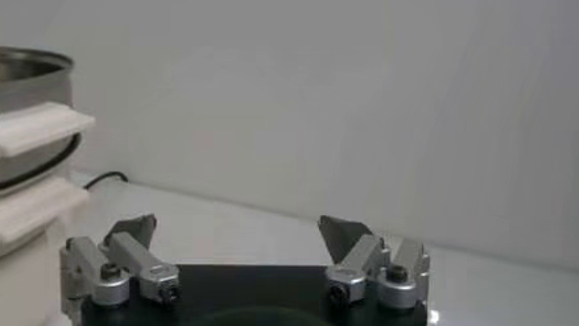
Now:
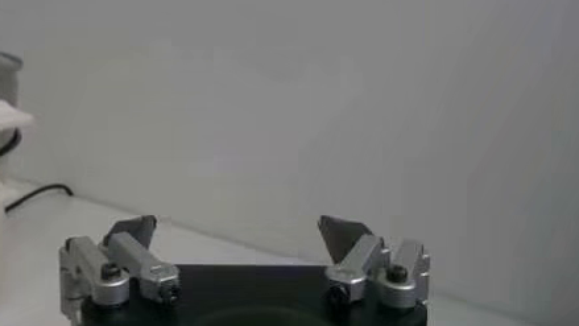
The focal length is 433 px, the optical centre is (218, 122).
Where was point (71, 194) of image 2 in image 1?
[126, 180]
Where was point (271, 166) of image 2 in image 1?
[323, 137]
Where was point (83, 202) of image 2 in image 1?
[137, 187]
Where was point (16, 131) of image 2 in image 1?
[78, 132]
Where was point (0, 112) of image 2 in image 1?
[64, 119]
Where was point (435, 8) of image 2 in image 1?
out of view
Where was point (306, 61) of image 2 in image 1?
[353, 26]
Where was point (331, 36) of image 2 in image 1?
out of view
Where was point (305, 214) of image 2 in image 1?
[362, 182]
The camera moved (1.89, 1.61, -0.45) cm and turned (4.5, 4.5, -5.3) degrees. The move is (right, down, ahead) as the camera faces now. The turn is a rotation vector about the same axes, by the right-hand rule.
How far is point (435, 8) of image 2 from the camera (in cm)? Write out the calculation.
Same point in image 1: out of view, so can't triangulate
Depth ≈ 48.1 cm
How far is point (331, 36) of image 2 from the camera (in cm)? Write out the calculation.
Same point in image 1: out of view, so can't triangulate
Depth ≈ 52.1 cm
